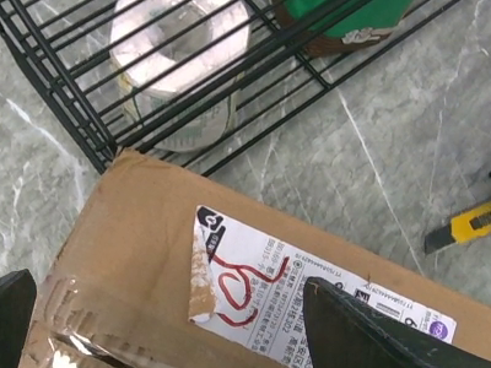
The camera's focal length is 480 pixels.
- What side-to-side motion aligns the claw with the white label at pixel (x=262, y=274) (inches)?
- Approximately 1.6 inches right.
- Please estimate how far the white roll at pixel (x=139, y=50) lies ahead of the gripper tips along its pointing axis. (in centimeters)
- Approx. 22.2 centimeters.
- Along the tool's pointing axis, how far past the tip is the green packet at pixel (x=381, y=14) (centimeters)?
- 30.0 centimeters along the approach axis.
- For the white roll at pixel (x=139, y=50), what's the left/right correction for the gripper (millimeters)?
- Approximately 28 millimeters left.
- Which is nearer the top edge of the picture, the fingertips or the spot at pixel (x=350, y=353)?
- The fingertips are nearer the top of the picture than the spot at pixel (x=350, y=353).
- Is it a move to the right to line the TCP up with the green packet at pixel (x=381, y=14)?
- yes
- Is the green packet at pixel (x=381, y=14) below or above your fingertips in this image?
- In the image, the green packet at pixel (x=381, y=14) is above the fingertips.
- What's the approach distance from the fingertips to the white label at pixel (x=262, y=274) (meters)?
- It's 0.040 meters.
